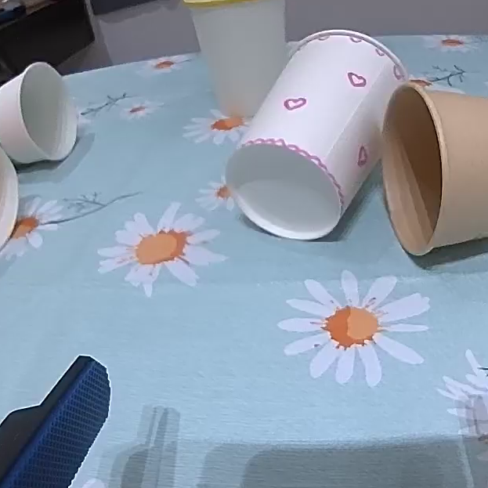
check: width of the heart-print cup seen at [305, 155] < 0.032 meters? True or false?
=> False
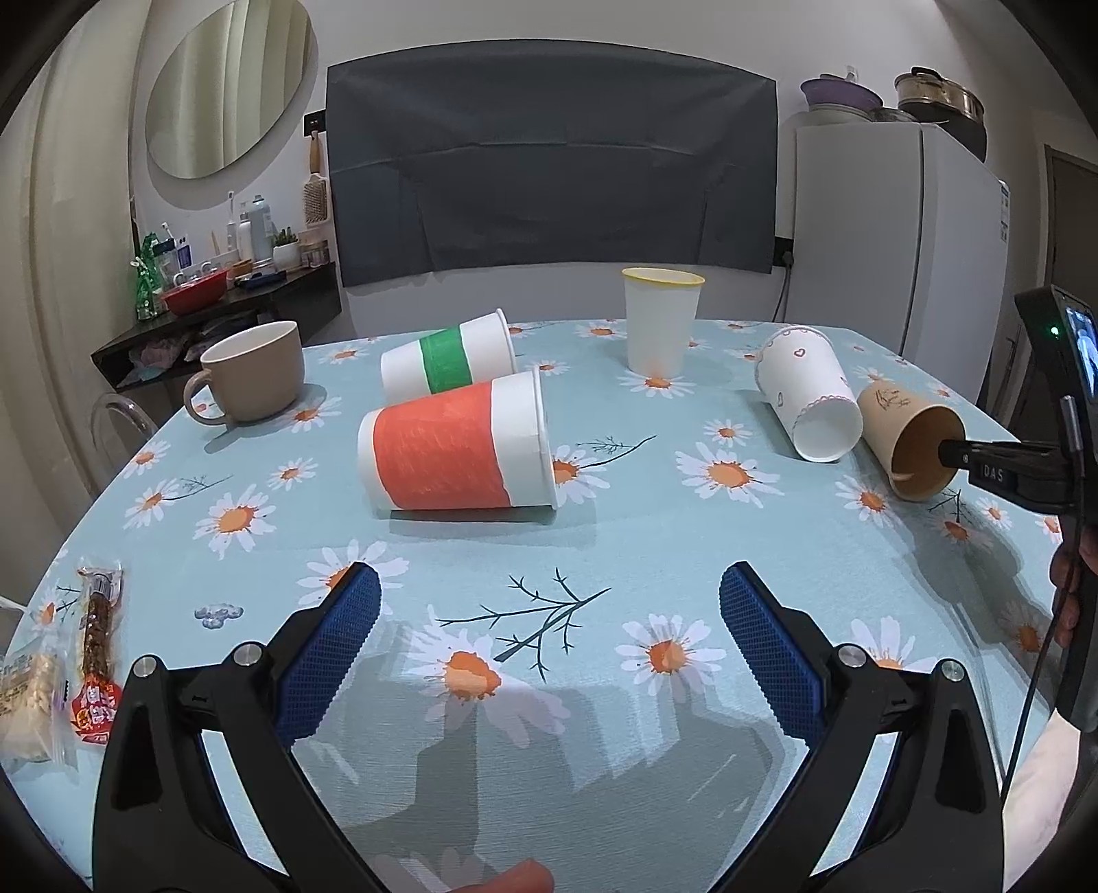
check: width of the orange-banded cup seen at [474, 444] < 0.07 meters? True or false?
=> True
